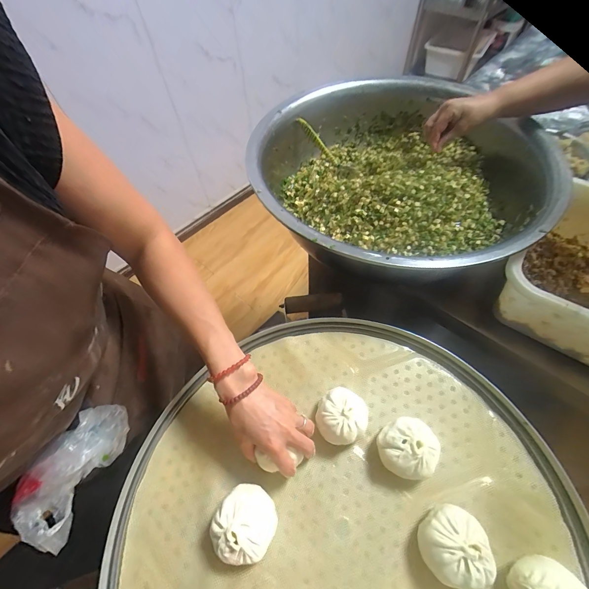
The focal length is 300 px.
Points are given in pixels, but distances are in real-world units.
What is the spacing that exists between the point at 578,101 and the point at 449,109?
208mm

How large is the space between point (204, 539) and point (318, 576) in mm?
141

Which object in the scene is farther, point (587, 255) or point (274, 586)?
point (587, 255)

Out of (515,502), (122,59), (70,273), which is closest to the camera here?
(70,273)

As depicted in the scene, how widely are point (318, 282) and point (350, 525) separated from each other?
0.570 metres

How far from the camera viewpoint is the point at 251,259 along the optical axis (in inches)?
70.22

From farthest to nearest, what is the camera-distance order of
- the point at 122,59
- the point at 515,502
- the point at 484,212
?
1. the point at 122,59
2. the point at 484,212
3. the point at 515,502

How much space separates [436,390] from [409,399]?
0.141 feet

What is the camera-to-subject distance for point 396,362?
46.1cm

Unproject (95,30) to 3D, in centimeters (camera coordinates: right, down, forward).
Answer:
(-71.0, -94.2, 105.9)

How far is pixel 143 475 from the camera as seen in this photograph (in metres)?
0.401

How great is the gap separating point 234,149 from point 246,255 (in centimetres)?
60.0

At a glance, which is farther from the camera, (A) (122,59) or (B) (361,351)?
(A) (122,59)

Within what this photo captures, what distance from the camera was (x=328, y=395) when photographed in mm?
402

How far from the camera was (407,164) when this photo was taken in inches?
24.42

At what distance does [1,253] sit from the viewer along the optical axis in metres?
0.174

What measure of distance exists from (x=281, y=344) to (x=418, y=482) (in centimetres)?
26.2

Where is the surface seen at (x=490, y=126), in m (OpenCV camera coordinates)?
(0.383, -0.328, 0.579)

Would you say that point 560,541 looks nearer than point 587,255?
Yes

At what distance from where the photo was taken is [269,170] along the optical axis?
70.8cm

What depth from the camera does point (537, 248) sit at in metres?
0.509

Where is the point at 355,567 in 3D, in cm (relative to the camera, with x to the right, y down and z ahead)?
(7.1, 31.5, 34.3)

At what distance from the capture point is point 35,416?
0.701 feet
